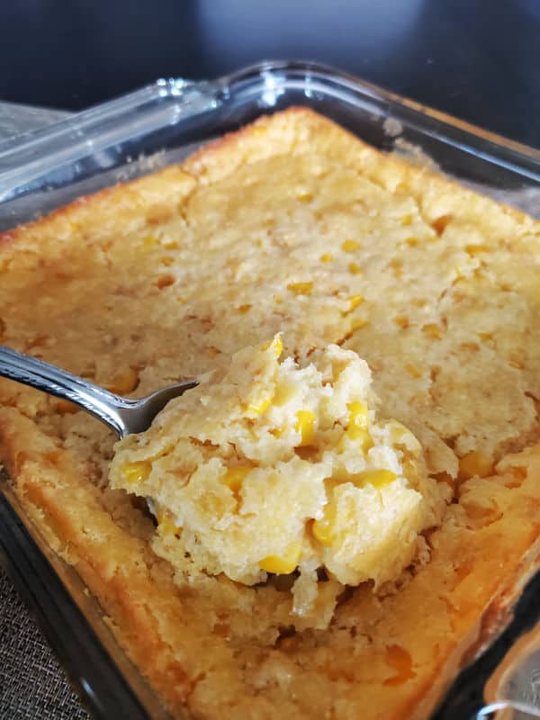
Tip to tip, the yellow corn kernel at (326, 525) measures about 10 mm.
